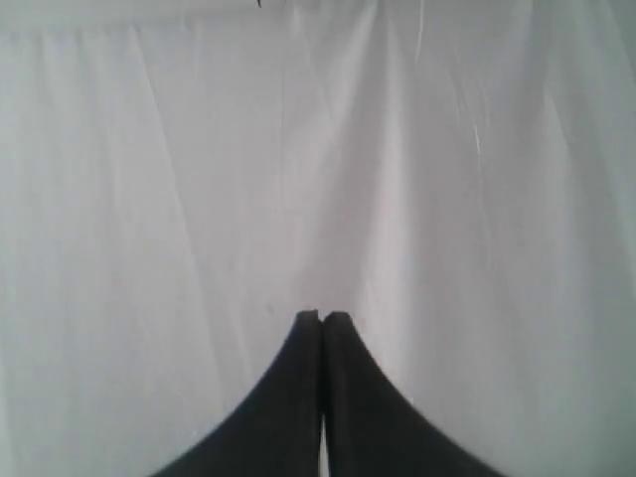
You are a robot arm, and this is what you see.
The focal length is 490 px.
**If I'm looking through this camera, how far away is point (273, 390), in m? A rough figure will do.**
0.08m.

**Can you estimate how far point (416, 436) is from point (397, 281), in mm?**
402mm.

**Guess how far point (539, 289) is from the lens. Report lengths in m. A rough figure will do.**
0.48m.

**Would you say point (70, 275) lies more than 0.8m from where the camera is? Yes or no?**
No.

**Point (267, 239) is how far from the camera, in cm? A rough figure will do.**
46cm.

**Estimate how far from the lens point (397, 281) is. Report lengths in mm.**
464mm.

